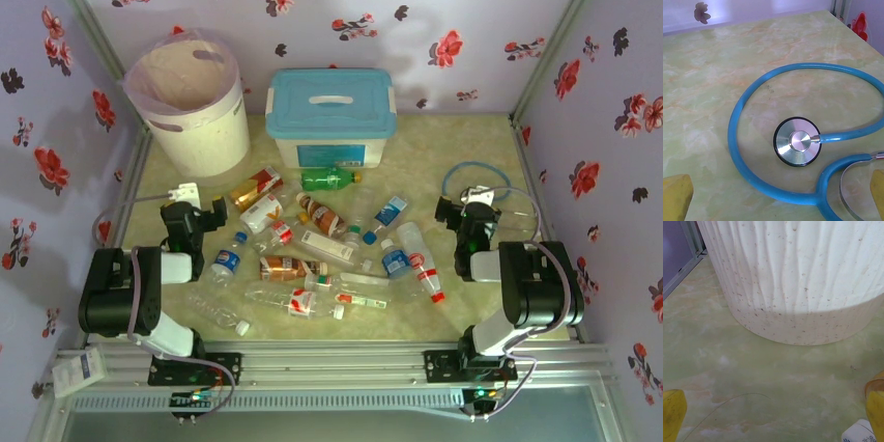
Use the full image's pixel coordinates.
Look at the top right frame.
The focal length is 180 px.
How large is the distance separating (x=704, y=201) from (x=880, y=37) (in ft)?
1.313

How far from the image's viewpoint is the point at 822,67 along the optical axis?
0.842ft

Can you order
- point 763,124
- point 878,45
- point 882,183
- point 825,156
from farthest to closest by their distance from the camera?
point 878,45
point 763,124
point 825,156
point 882,183

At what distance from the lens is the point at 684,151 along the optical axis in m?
0.185

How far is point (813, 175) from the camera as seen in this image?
0.517ft

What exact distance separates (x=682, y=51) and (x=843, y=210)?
33.7cm

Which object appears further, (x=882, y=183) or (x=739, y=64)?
(x=739, y=64)

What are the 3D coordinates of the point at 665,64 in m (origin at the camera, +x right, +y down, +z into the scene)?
(-0.178, -0.076, 0.296)

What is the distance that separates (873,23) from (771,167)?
1.186ft

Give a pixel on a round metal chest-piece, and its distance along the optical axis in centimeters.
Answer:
(797, 141), 16.3 centimeters

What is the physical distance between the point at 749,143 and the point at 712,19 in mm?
327

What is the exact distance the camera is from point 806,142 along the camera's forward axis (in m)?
0.162

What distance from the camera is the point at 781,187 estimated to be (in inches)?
6.03

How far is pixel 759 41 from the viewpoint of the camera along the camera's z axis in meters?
0.325

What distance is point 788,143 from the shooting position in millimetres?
163

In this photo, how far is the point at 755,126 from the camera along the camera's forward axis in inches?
7.84

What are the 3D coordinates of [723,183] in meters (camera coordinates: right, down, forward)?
(-0.045, 0.065, 0.160)

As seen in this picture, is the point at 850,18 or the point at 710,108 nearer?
the point at 710,108
